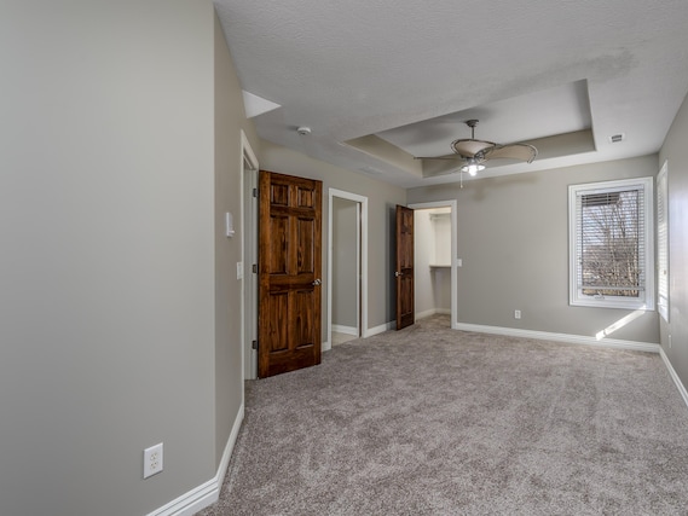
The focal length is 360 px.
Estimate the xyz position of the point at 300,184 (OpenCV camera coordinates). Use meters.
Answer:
(-0.46, -0.78, 3.80)

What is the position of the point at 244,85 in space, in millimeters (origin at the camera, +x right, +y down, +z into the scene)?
(-717, -1253, 2602)

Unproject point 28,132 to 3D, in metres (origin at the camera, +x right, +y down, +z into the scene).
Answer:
(-1.07, -0.42, 1.23)

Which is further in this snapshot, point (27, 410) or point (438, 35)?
point (438, 35)

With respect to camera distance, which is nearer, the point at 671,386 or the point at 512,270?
the point at 671,386

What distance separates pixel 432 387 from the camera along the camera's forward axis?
10.4 feet

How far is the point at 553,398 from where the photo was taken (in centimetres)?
290

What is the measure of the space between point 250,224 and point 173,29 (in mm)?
2034

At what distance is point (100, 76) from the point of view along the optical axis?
1.38 meters

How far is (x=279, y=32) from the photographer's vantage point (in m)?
1.98

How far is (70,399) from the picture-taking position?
132cm

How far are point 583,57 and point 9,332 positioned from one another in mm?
3116

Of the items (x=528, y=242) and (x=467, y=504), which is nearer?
(x=467, y=504)

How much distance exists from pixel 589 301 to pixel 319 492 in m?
4.41

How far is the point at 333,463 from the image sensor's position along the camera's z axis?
6.60 feet

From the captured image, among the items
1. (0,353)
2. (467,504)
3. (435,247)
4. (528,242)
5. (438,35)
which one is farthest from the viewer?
(435,247)

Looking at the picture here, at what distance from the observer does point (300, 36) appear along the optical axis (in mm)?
2015

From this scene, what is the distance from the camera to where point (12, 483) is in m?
1.22

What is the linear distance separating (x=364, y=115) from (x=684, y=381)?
341cm

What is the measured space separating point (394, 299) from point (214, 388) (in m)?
4.32

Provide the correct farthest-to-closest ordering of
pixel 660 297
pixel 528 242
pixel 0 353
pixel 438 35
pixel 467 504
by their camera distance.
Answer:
pixel 528 242
pixel 660 297
pixel 438 35
pixel 467 504
pixel 0 353

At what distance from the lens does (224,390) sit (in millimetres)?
2040

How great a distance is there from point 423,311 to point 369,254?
88.7 inches
